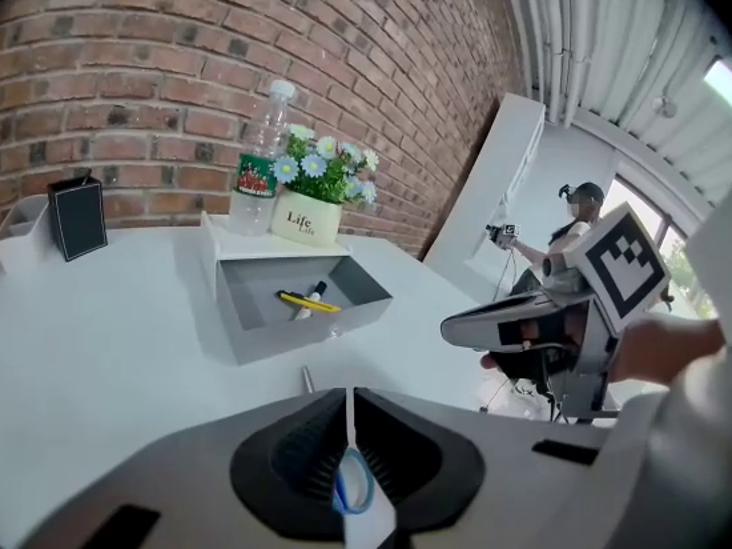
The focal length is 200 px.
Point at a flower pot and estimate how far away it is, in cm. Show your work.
Position in the image: (305, 219)
Endpoints: (299, 242), (312, 199)
Size in the image = sqrt((312 - 299)^2 + (242 - 199)^2) = 45 px
Actual size ≈ 7.3 cm
Distance = focal length * actual size / size in the image = 200 * 7.3 / 45 = 32.4 cm
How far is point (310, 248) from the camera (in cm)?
33.1
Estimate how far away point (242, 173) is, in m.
0.236
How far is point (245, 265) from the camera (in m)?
0.268
